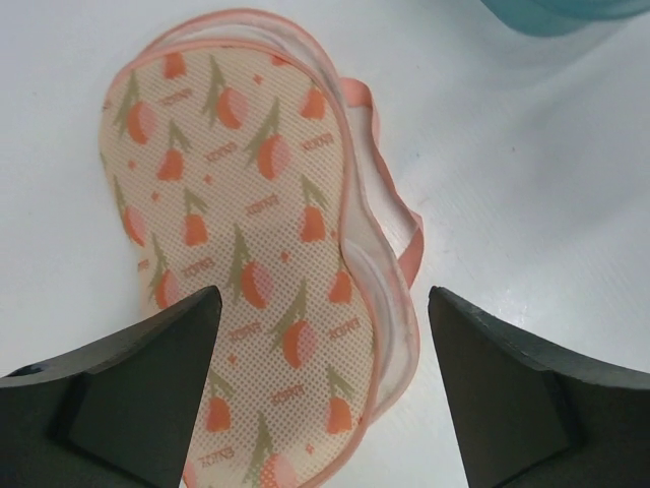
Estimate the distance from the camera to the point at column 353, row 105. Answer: 31.5 centimetres
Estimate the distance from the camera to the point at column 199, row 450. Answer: 24.8 centimetres
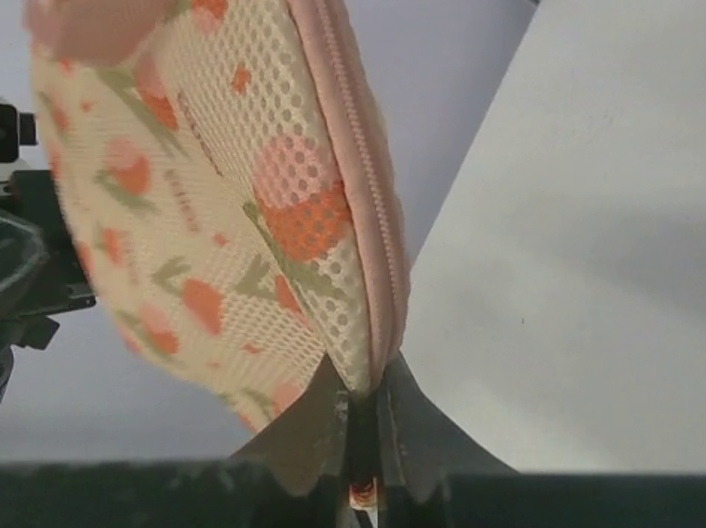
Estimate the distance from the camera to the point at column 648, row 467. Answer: 33.9 centimetres
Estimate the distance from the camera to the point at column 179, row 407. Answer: 83.2 centimetres
